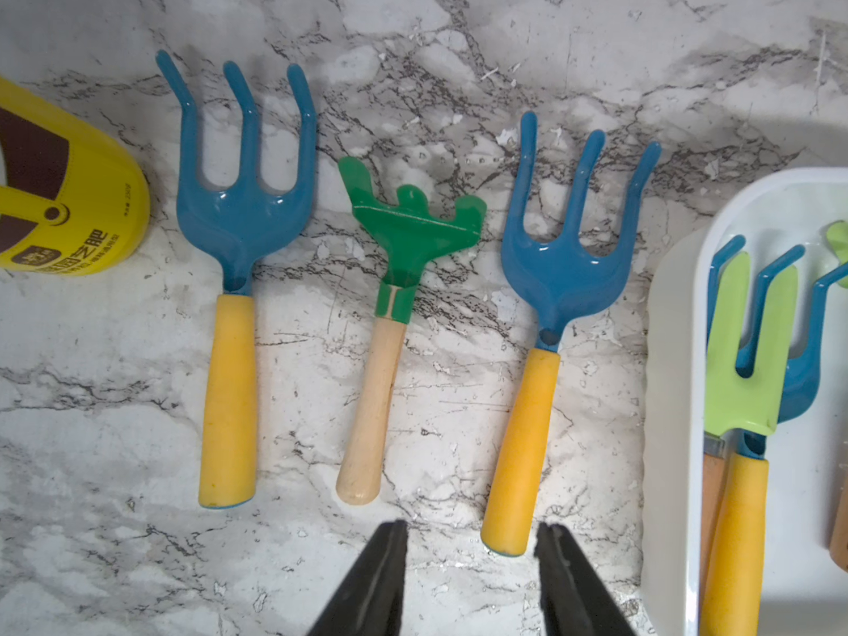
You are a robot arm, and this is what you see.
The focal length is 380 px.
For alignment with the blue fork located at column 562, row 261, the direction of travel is right.
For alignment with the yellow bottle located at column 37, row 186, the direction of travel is left.
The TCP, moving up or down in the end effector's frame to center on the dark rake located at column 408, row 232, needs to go 37 mm up.
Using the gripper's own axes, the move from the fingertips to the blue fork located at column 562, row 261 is 51 mm to the right, 22 mm up and 140 mm forward.
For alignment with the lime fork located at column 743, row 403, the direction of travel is right.
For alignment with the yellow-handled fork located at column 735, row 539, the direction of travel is right.
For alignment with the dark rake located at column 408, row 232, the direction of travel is left.
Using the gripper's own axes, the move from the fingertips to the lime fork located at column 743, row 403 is 145 mm to the right, 37 mm down and 100 mm forward.
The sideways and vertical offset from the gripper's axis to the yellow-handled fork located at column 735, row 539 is 137 mm to the right and 93 mm down.
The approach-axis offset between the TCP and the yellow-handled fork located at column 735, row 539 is 66 mm.
